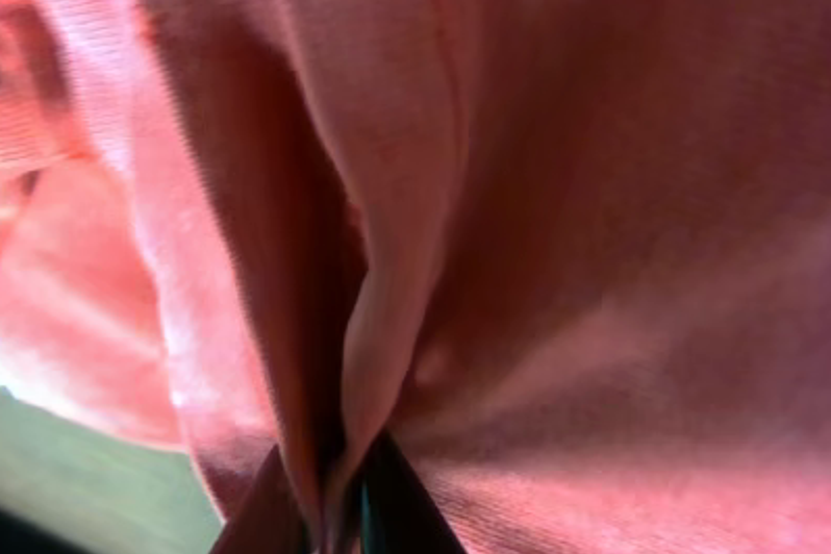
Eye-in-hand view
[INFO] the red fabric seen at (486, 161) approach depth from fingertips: 1.5 cm
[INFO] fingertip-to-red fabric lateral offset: right by 2.1 cm
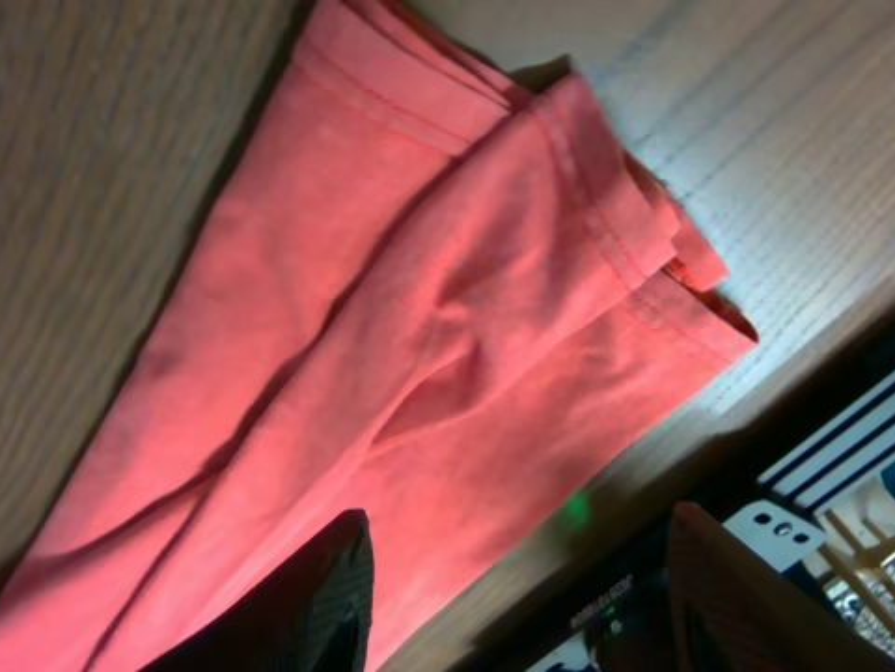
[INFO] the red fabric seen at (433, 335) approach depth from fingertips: 10.4 cm
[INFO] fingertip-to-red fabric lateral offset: left by 2.7 cm
